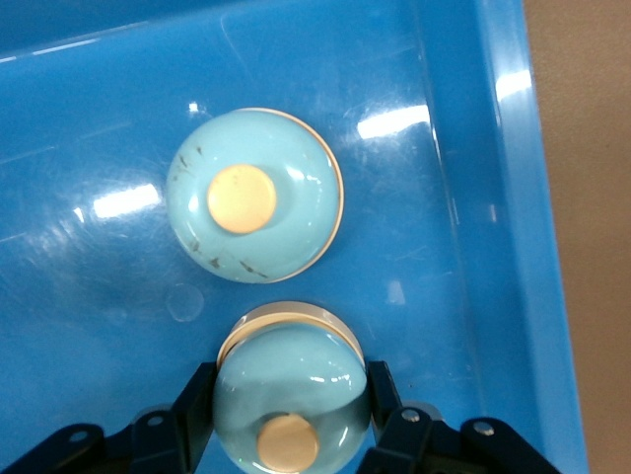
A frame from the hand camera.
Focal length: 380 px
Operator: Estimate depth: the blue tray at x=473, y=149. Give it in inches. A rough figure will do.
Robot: 5
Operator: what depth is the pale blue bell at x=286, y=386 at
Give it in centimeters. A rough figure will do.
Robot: 12
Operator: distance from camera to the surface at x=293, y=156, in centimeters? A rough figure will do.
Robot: 12
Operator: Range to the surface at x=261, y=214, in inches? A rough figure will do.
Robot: 4
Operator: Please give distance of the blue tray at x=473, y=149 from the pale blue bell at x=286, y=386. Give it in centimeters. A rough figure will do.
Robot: 10
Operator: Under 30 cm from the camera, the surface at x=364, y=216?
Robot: yes
